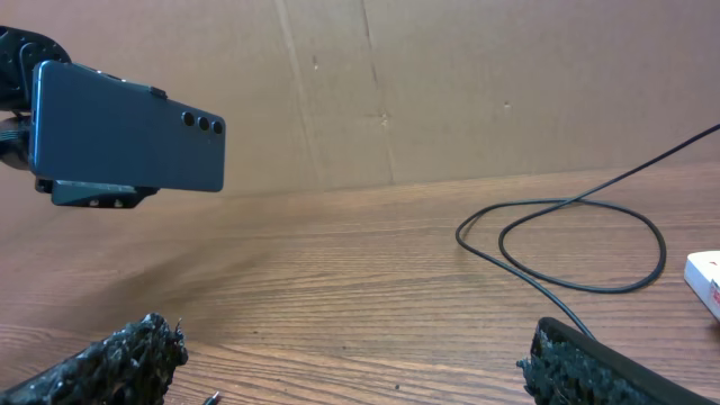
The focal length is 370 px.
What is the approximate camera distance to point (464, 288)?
1.217 ft

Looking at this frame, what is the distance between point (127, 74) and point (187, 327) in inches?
22.43

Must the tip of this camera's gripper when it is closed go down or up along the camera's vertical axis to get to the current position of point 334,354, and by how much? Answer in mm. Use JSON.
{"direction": "down", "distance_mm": 104}

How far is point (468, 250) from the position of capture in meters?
0.428

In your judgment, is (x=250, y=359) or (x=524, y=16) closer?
(x=250, y=359)

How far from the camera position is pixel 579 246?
0.391 metres

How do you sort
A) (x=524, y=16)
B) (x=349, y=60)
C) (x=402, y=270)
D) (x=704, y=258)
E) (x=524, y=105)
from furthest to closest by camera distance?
(x=349, y=60) → (x=524, y=105) → (x=524, y=16) → (x=402, y=270) → (x=704, y=258)

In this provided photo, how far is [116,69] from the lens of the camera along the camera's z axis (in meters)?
0.724

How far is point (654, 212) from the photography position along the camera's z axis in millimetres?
418

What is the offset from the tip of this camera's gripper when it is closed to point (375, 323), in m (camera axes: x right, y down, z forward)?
(0.018, 0.084, 0.260)

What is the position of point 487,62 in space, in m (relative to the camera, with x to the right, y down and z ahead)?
(0.190, -0.201, 0.528)

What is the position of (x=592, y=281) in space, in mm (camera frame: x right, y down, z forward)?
(222, 76, 342)

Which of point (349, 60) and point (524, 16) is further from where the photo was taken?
point (349, 60)

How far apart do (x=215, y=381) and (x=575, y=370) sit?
0.335m

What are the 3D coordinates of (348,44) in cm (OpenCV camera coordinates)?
(-1.4, -24.7, 57.4)

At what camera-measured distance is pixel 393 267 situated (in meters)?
0.431

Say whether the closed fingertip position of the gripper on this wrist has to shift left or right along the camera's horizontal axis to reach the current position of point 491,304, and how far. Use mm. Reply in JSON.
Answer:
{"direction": "right", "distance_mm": 127}

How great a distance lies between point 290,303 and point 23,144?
29.3 cm

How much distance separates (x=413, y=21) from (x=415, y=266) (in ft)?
1.169

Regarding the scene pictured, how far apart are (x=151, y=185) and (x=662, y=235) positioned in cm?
49.4

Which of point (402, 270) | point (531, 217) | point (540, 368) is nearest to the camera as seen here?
point (540, 368)

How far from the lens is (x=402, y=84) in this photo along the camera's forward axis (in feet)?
1.895

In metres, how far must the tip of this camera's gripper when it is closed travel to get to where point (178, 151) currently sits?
0.276

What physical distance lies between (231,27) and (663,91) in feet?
2.146

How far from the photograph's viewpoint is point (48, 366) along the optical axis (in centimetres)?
40.1

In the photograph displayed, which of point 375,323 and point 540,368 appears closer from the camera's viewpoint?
point 540,368

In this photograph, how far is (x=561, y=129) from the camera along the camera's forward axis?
53.8 cm
